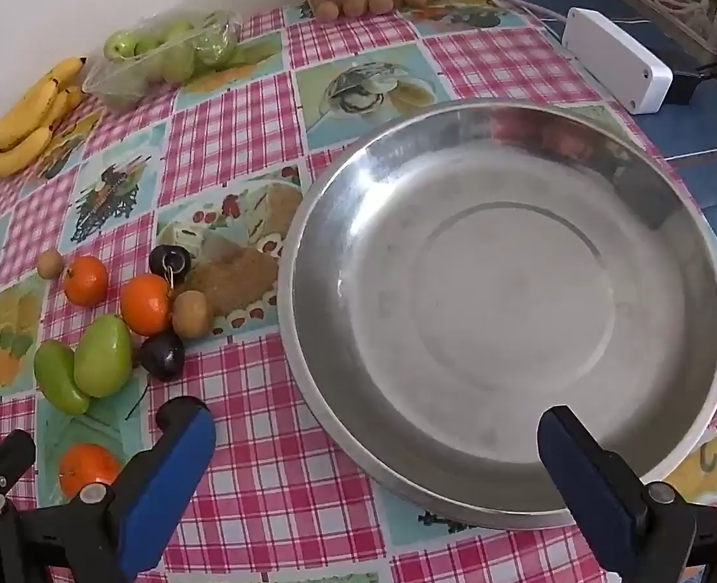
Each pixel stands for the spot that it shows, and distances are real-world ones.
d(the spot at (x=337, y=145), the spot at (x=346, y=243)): 9.2 cm
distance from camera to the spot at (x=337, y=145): 26.9 cm
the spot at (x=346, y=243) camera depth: 22.0 cm
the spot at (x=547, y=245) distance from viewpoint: 20.8 cm
